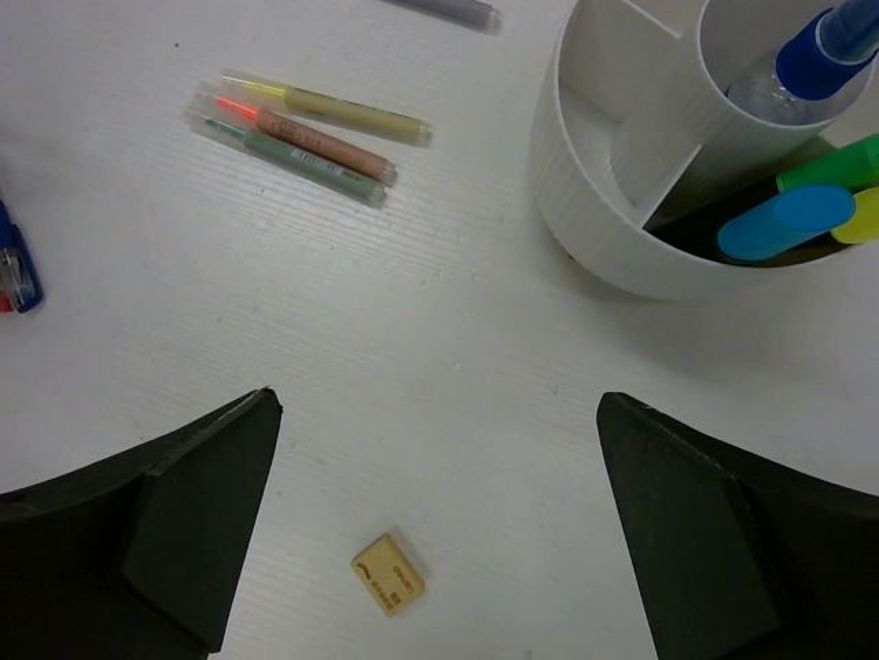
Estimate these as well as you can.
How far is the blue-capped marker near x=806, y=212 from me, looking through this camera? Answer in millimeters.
160 millimeters
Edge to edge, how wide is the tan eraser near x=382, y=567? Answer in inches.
1 inch
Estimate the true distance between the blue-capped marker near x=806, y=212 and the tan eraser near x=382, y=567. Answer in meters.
0.23 meters
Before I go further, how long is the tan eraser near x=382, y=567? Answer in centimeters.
3 centimeters
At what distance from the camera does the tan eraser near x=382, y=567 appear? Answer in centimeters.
26 centimeters
